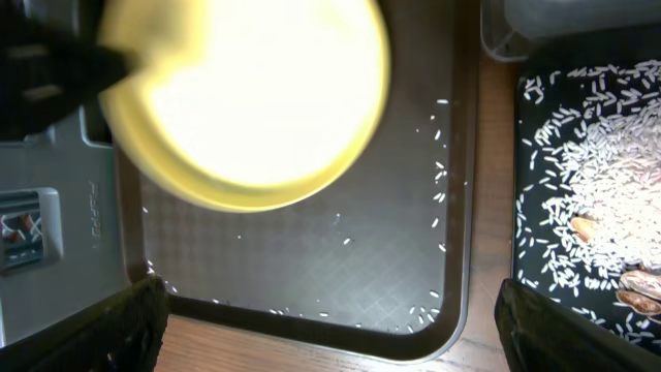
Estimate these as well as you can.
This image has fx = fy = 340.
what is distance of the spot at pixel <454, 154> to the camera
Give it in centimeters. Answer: 21.9 centimeters
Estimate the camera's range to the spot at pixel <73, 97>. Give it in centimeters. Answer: 19.5 centimeters
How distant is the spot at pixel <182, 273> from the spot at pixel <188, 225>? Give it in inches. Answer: 1.8 inches
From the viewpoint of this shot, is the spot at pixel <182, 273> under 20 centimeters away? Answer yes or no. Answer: no
